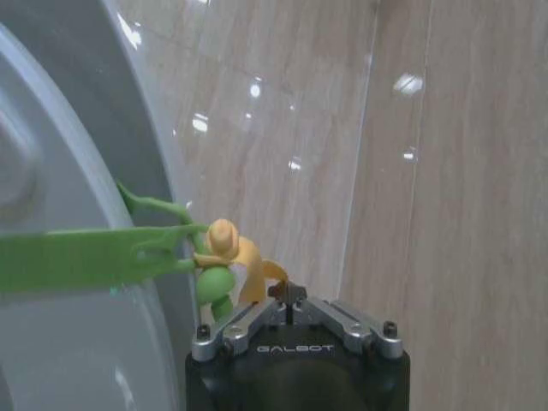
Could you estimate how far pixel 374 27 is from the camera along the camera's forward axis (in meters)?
0.854

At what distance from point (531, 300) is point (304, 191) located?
48.3 cm

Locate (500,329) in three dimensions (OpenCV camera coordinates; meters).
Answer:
(0.276, 0.108, 0.342)

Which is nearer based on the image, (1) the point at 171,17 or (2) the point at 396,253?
(2) the point at 396,253

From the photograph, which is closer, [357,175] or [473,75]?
[473,75]

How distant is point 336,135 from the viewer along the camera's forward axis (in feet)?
2.529

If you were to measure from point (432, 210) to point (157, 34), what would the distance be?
2.373ft

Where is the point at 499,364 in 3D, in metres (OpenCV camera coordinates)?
(0.269, 0.137, 0.334)

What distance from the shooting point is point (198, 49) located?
738 millimetres

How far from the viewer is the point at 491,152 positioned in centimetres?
40.2

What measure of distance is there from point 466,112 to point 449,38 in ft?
0.490

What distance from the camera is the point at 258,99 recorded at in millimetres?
745

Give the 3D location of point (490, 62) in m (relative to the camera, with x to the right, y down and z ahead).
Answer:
(0.337, -0.178, 0.436)

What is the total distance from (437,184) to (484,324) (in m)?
0.198

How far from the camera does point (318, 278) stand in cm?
70.5

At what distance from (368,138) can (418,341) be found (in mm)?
443

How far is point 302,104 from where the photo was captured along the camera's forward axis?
0.766 m

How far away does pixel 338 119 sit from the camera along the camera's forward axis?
0.780m

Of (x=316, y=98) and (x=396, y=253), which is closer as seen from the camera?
(x=396, y=253)

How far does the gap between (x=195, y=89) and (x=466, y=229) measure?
0.637 meters

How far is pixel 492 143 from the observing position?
0.403 metres
